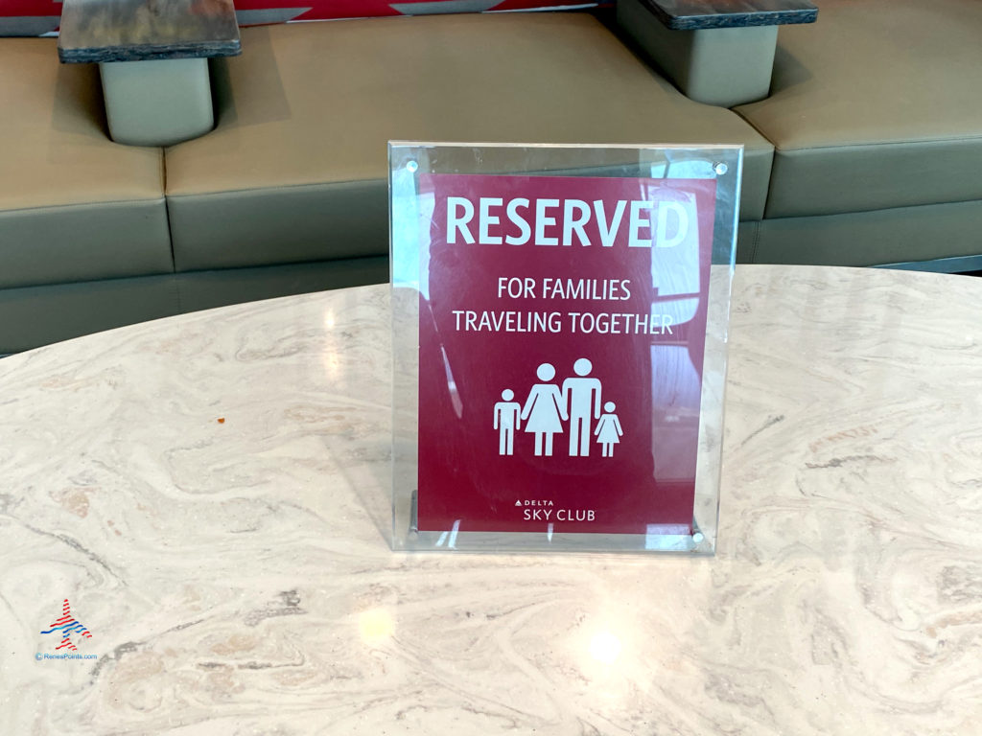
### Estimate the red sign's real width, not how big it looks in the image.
Approximately 0.6 feet.

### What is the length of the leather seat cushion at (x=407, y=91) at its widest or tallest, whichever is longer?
Around 2.3 feet long.

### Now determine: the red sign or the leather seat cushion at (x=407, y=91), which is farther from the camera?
It's the leather seat cushion.

